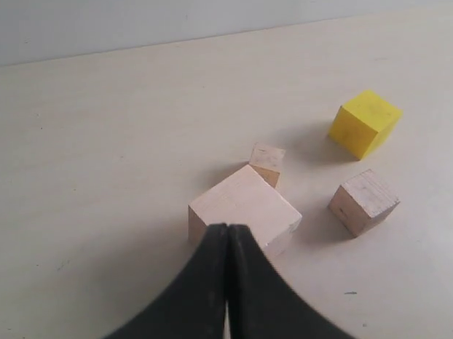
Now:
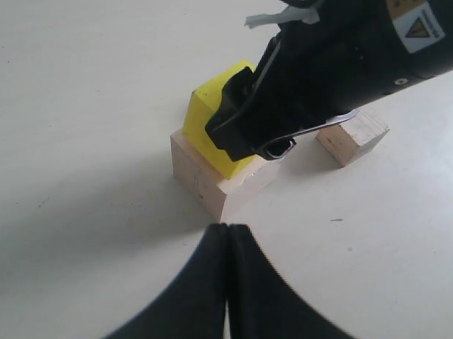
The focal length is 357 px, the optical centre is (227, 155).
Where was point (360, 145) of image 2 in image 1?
[372, 217]
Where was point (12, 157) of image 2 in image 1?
[38, 219]
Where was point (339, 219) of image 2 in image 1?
[353, 292]
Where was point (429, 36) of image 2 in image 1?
moved
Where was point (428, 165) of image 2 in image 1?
[441, 238]
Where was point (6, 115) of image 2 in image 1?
[37, 179]
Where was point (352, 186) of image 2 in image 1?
[366, 258]
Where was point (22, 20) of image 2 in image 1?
[59, 92]
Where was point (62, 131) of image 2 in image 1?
[86, 195]
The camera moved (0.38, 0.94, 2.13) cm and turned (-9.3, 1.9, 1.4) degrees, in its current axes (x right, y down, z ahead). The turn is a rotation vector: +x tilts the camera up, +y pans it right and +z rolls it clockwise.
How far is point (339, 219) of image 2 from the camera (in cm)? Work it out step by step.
Same point in image 1: (353, 292)
Lens distortion: small
With the camera's turn undone = (353, 292) rotated by (9.3, -1.9, -1.4) degrees = (337, 225)
Disparity in y = 225 - 219 = 6 px, too small to triangulate
Depth by eye ≈ 38.6 cm
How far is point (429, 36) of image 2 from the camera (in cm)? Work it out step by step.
Same point in image 1: it moved, so can't triangulate
Depth by eye ≈ 14.3 cm
